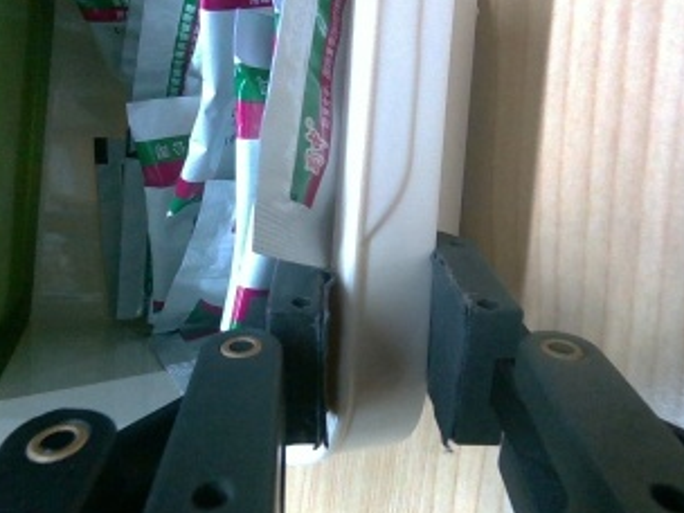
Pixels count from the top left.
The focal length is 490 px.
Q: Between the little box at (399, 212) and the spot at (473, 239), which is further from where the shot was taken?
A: the spot at (473, 239)
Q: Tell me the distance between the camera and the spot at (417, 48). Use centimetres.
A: approximately 9.1 centimeters
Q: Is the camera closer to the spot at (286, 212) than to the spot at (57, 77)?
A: yes
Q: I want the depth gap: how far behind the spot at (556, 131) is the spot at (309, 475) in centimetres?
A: approximately 11.0 centimeters
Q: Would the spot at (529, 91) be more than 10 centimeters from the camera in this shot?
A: yes
